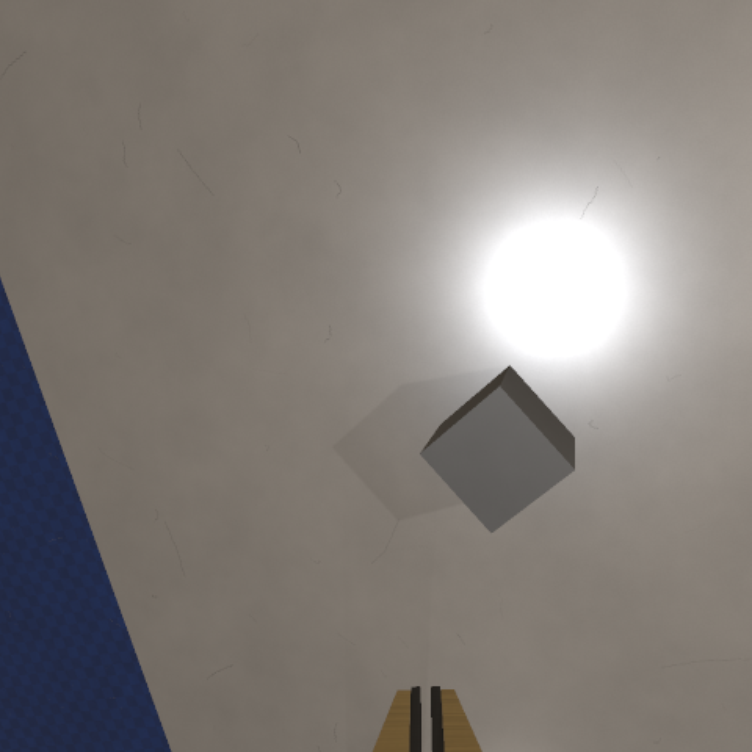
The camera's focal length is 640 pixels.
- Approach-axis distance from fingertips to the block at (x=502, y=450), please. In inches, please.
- about 5.7 inches
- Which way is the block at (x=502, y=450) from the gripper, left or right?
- right
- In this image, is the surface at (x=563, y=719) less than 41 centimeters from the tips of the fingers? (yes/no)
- yes
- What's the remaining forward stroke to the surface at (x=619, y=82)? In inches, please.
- about 6.1 inches
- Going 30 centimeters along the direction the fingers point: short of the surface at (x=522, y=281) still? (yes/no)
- no
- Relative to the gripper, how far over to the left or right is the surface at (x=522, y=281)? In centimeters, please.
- 4.6 centimeters to the right
